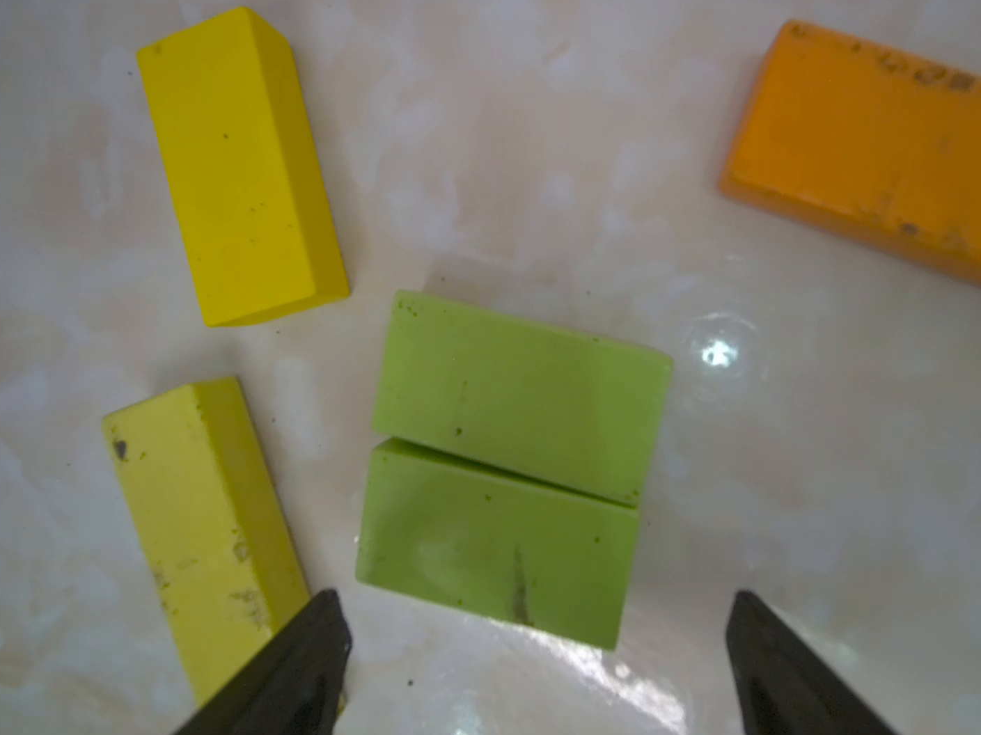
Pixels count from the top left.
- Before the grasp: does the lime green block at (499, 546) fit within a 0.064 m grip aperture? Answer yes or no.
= Yes.
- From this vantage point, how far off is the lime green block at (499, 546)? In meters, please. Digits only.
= 0.102
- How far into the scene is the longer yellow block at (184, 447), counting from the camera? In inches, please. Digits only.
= 4.4
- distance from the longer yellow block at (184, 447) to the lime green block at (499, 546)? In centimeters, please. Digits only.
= 7.9
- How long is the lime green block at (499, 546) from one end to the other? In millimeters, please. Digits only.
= 60
